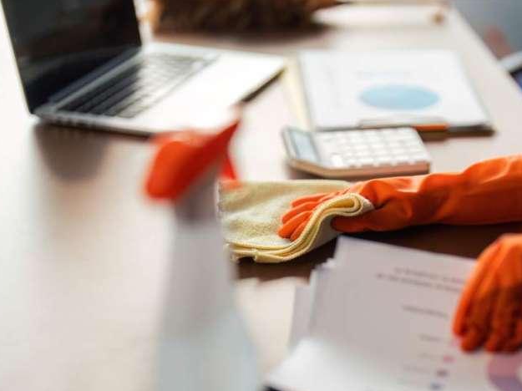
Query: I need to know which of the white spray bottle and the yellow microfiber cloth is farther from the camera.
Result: The yellow microfiber cloth.
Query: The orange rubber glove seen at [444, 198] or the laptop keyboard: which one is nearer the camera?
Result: The orange rubber glove.
